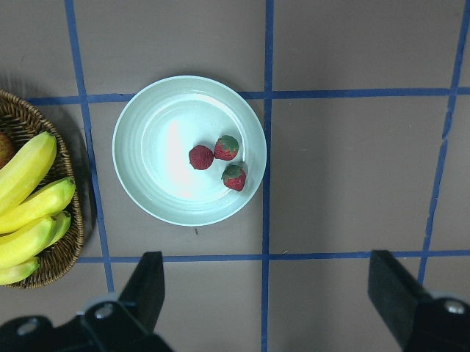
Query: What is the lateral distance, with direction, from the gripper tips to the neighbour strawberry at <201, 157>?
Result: left 0.067 m
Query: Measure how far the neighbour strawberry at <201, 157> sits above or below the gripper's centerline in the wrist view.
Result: up 0.003 m
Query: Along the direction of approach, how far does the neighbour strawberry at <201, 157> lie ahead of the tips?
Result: 0.278 m
